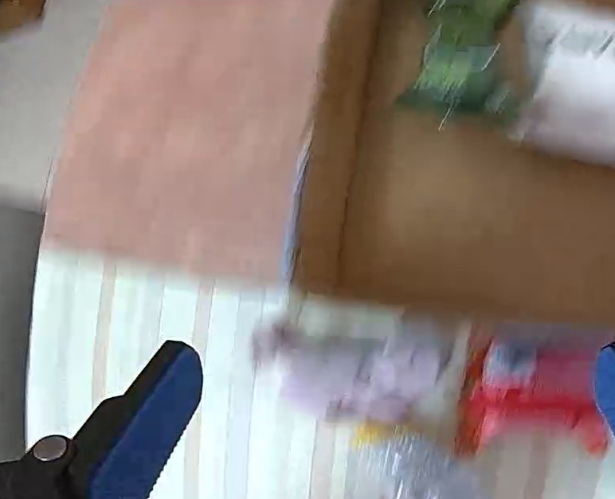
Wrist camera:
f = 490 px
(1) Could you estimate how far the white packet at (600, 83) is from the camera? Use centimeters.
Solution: 25.6
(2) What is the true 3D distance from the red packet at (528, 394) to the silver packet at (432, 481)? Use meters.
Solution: 0.081
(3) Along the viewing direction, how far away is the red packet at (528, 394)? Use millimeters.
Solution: 271
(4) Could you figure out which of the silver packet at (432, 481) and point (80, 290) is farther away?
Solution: point (80, 290)
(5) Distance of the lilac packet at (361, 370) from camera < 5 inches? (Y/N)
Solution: N
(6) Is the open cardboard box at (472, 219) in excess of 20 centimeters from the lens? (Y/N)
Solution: Y
